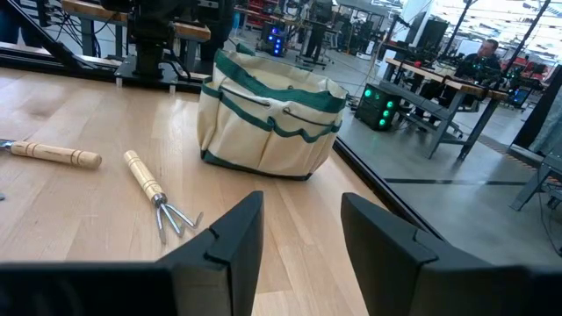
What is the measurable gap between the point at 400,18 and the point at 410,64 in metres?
1.198

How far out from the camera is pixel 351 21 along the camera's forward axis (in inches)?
163.13

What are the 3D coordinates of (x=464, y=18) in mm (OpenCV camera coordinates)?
(2399, -1784, 3586)

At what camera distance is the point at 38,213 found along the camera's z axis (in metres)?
0.272

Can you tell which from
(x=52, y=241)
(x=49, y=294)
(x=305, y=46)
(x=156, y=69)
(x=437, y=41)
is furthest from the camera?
(x=305, y=46)

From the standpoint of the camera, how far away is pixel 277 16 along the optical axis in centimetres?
422.7

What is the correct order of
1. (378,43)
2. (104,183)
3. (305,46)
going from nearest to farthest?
(104,183) < (378,43) < (305,46)

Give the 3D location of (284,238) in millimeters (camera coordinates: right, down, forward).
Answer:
(8, 92, 324)

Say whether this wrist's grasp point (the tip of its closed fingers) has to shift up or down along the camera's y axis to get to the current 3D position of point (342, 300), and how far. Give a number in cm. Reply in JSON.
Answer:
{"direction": "down", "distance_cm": 11.8}

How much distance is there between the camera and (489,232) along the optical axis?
2027 mm

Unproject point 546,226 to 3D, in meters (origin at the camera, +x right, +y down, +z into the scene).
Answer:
(2.203, 0.565, 2.289)

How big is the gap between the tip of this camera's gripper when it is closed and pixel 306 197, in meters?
0.304

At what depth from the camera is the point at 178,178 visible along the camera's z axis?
0.375 meters

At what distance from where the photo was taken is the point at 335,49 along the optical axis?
4.347 m

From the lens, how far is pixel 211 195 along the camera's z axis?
1.182 feet

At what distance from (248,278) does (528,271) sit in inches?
2.47

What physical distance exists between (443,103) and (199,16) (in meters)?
3.151

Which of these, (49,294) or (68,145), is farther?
(68,145)

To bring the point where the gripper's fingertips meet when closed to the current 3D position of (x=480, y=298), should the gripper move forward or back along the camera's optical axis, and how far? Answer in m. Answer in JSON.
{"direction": "back", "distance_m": 0.068}

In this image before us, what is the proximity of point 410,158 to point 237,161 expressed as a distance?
2.909m

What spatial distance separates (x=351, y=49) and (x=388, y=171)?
2492 millimetres

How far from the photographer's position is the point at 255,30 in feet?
14.362

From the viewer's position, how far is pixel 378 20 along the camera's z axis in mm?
4040

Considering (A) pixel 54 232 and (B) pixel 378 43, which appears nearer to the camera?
(A) pixel 54 232

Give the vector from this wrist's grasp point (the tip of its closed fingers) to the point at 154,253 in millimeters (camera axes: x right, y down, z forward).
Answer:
(-126, 72, 156)

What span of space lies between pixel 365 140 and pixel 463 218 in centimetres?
125.3

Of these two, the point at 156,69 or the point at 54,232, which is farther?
the point at 156,69
